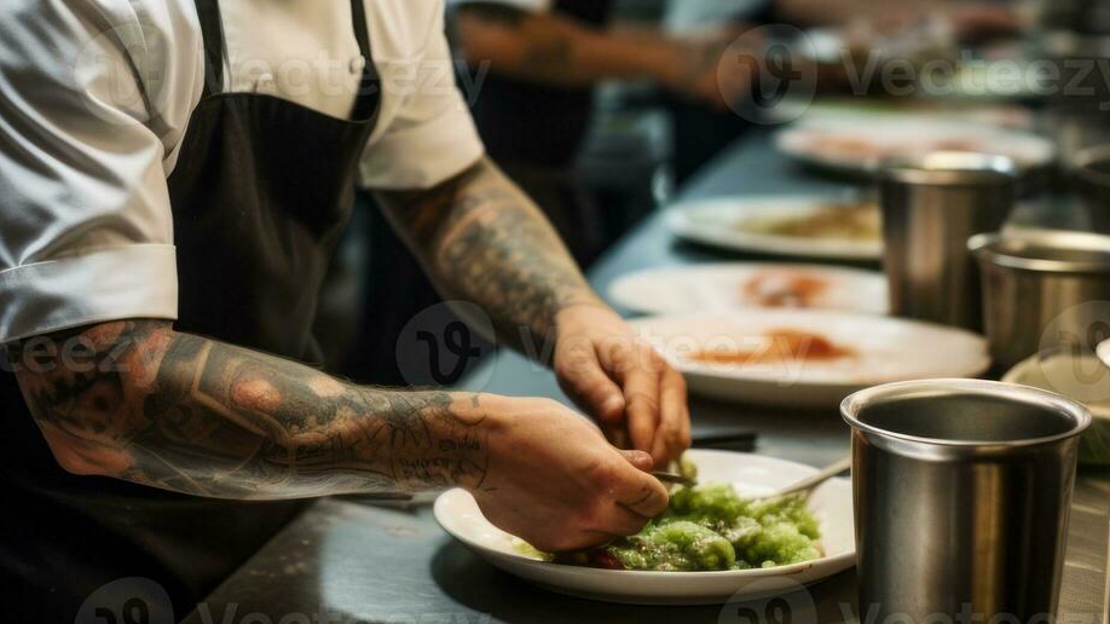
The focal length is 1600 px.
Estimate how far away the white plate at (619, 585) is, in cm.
126.0
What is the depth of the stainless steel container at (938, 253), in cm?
194.3
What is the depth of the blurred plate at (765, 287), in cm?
219.3
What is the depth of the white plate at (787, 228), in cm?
260.2
